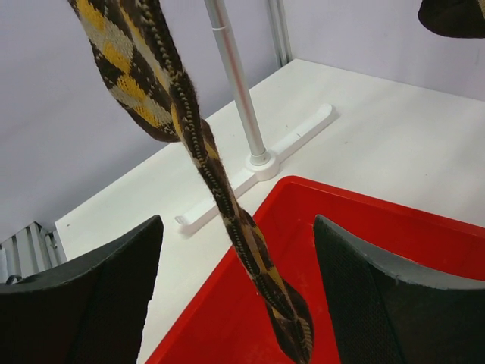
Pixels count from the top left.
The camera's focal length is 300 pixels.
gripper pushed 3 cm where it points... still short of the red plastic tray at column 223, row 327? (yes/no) no
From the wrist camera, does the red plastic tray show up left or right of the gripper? left
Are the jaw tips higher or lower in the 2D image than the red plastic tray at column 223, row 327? higher
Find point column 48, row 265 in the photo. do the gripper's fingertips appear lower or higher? higher
